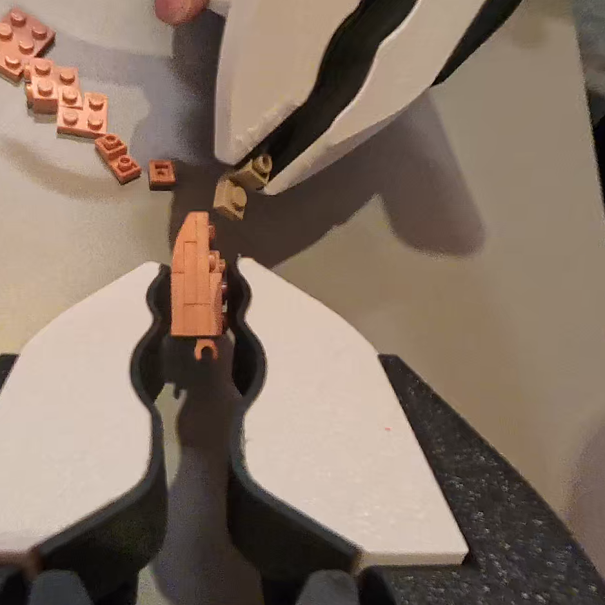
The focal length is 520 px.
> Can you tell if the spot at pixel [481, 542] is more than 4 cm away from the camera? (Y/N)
Y
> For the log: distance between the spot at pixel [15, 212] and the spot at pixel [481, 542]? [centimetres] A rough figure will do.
14 cm
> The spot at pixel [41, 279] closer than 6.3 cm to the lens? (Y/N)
N
